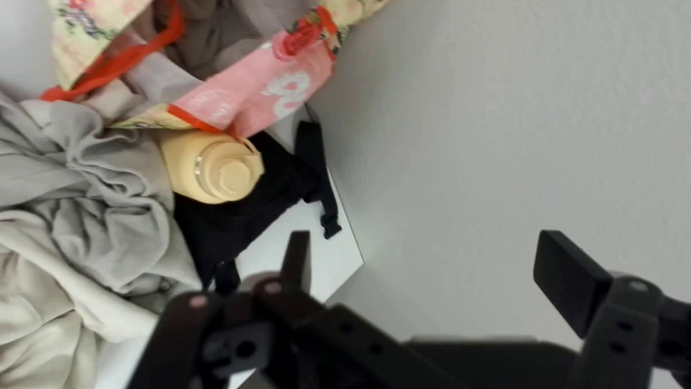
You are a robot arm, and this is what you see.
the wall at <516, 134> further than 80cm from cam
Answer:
no
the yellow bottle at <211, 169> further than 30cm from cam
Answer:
yes
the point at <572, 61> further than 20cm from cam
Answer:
yes
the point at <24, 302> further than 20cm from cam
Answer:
yes
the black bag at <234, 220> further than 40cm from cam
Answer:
yes
